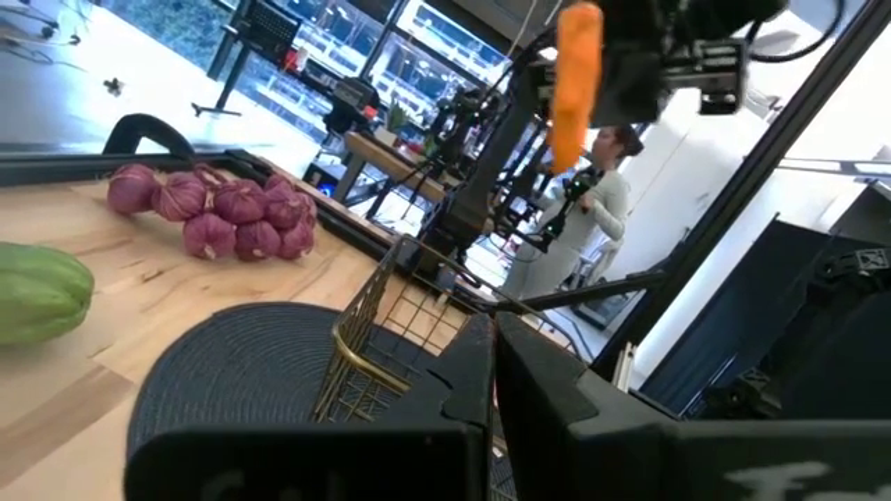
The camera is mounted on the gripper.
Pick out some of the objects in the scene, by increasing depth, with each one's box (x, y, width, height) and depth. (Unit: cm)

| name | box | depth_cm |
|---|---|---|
| green papaya | [0, 242, 95, 103] | 25.5 |
| black round placemat | [127, 302, 385, 192] | 37.1 |
| wooden desk | [333, 132, 126, 71] | 206.3 |
| green potted plant | [374, 100, 34, 46] | 256.1 |
| black monitor | [239, 0, 62, 68] | 384.1 |

